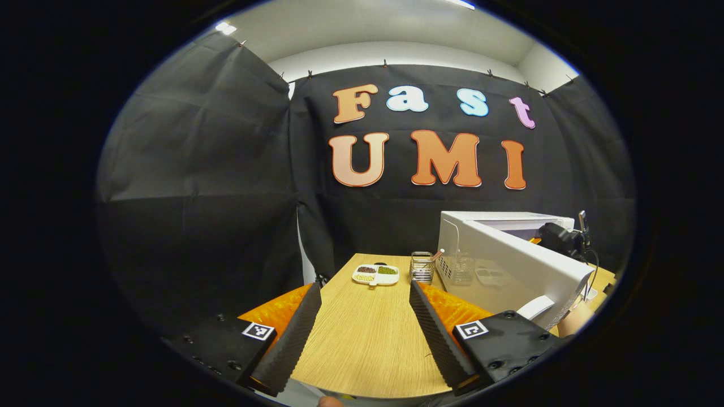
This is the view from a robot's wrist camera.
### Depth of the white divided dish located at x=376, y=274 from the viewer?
63.5cm

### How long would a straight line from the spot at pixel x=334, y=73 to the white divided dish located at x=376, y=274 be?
142.7cm

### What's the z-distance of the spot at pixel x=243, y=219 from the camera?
63.8cm

